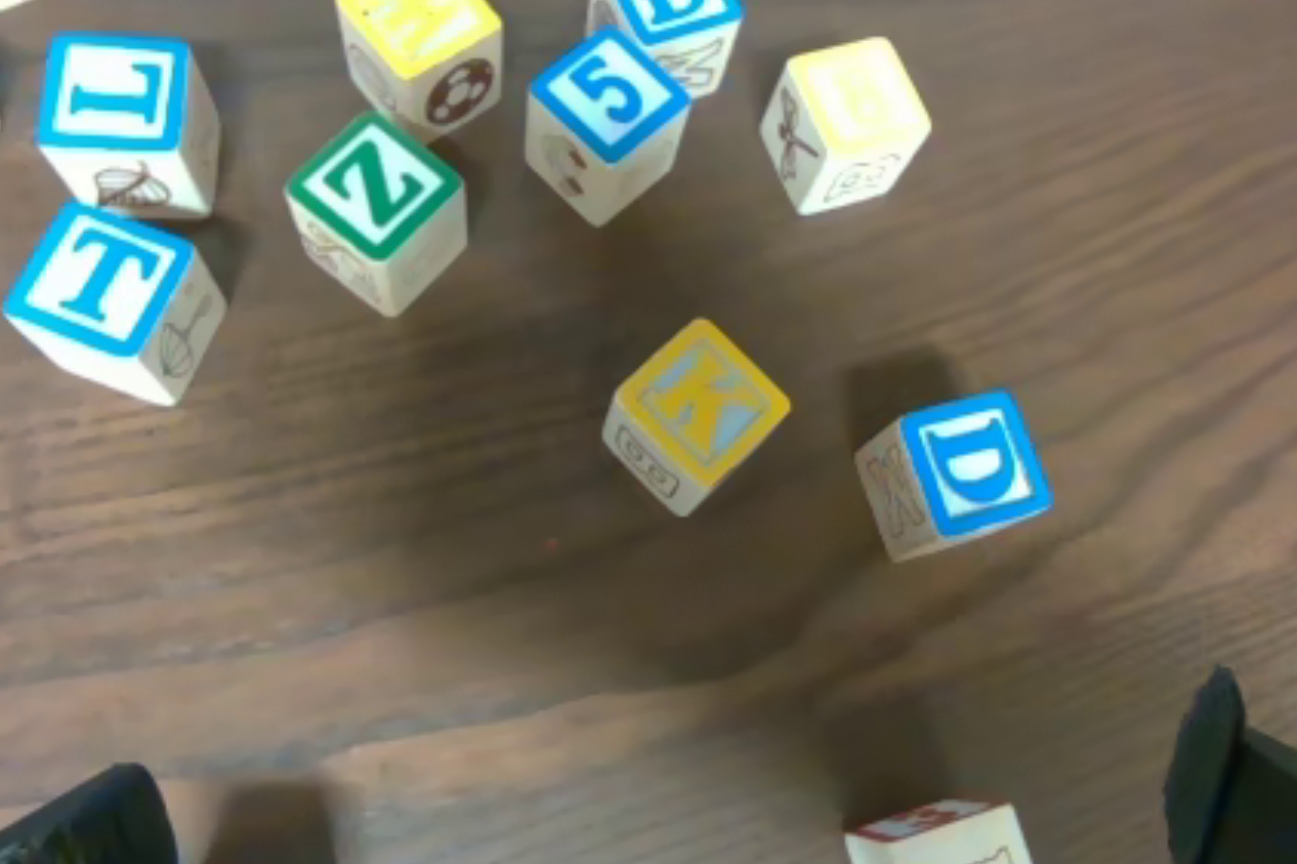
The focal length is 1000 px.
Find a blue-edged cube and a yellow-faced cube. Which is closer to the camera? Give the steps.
Blue-edged cube: at (118, 309), depth ~ 21.0 cm
Yellow-faced cube: at (419, 19), depth ~ 24.1 cm
Comparison: 21.0 < 24.1
Answer: blue-edged cube
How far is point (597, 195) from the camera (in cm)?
25.3
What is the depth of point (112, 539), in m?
0.227
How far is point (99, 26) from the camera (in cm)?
26.1
